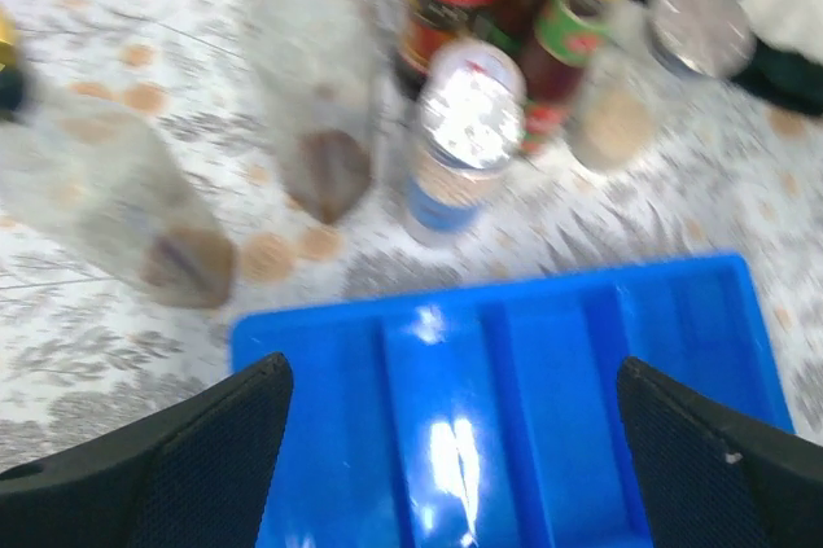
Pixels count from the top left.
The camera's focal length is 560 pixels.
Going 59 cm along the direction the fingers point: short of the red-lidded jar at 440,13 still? no
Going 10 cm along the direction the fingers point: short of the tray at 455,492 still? no
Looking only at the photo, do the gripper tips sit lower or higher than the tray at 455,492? In the photo, the gripper tips appear higher than the tray at 455,492.
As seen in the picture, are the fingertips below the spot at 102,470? No.
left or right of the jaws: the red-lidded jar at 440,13 Left, I think.
